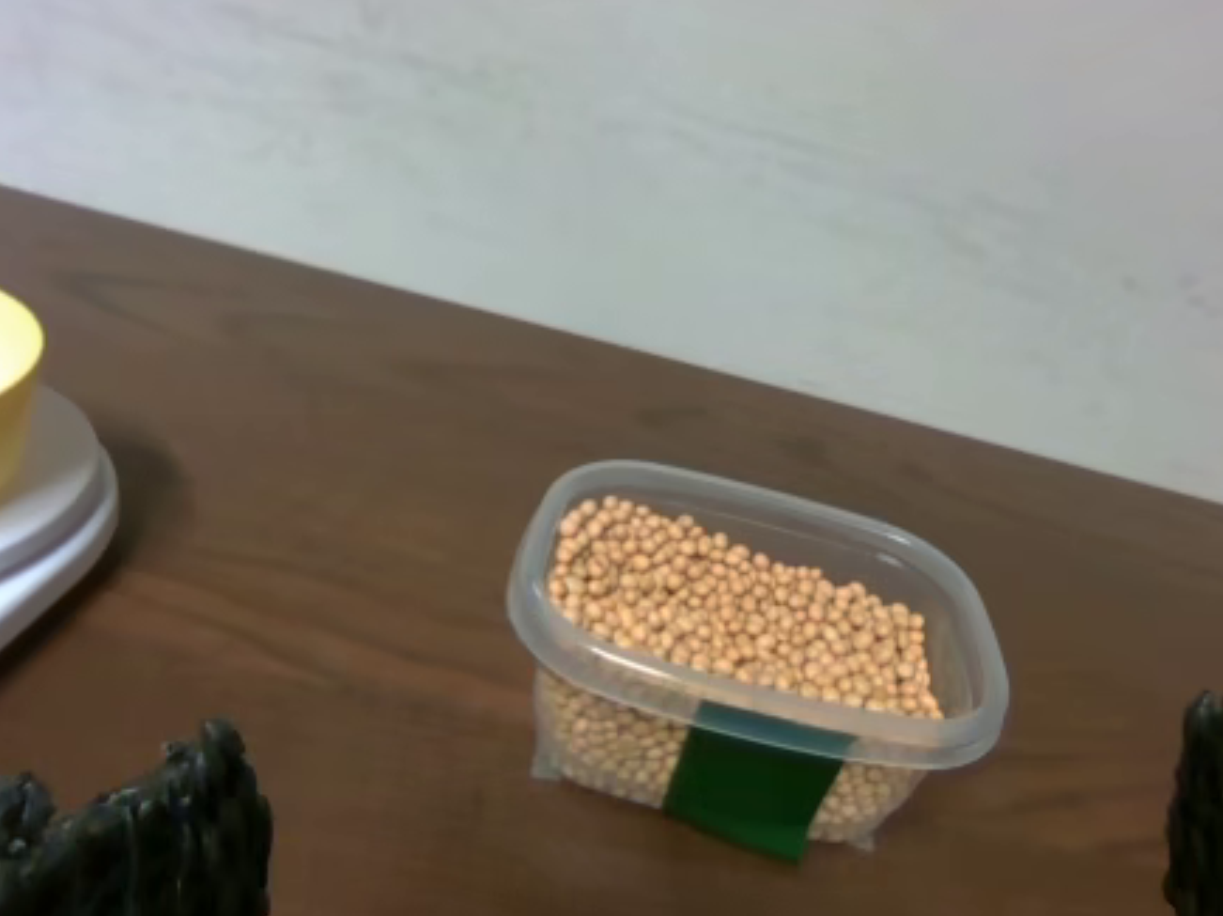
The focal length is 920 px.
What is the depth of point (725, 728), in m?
0.255
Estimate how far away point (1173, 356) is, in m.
0.620
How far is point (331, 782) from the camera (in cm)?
27.8
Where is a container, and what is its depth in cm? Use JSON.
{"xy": [604, 689], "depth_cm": 25.2}
